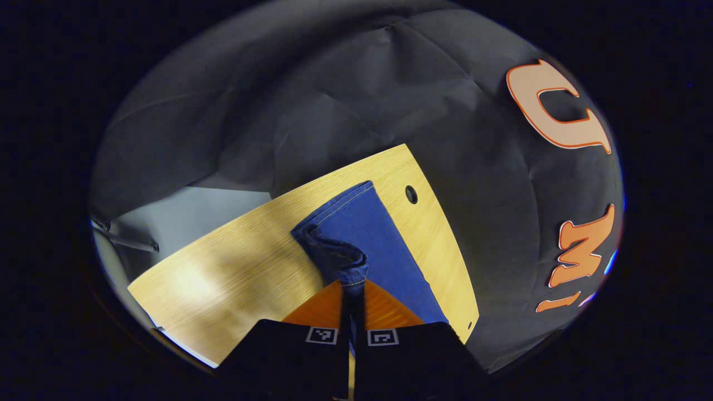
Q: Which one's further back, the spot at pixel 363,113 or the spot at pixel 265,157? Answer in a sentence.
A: Comparing how far the spot at pixel 363,113 and the spot at pixel 265,157 are from the camera, the farther is the spot at pixel 265,157.
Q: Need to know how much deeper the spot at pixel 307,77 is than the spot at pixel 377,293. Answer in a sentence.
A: The depth of the spot at pixel 307,77 minus the depth of the spot at pixel 377,293 comes out to 0.305m.
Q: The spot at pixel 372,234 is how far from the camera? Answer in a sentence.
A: From where the picture was taken, the spot at pixel 372,234 is about 0.350m away.
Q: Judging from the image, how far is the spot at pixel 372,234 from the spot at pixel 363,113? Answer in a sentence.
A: The direct distance between the spot at pixel 372,234 and the spot at pixel 363,113 works out to 0.470m.
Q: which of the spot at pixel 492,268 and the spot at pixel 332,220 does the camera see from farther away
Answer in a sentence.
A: Of the spot at pixel 492,268 and the spot at pixel 332,220, the more distant from the viewpoint is the spot at pixel 492,268.
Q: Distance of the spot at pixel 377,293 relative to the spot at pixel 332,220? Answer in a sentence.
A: distance from the spot at pixel 332,220 to the spot at pixel 377,293 is roughly 0.202m
